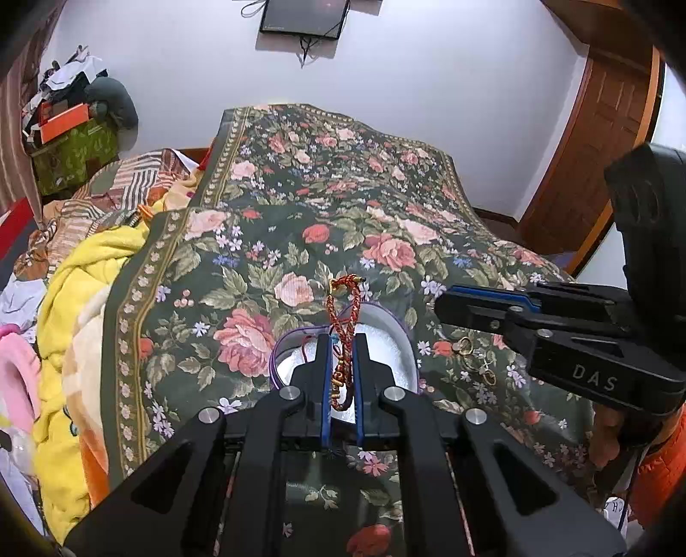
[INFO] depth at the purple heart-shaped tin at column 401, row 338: 18.9 centimetres
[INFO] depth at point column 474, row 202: 192.7 centimetres
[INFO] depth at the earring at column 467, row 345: 23.6 centimetres
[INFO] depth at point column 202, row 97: 103.1 centimetres
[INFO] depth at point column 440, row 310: 14.2 centimetres
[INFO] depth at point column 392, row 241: 28.6 centimetres
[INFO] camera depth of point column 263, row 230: 27.9 centimetres
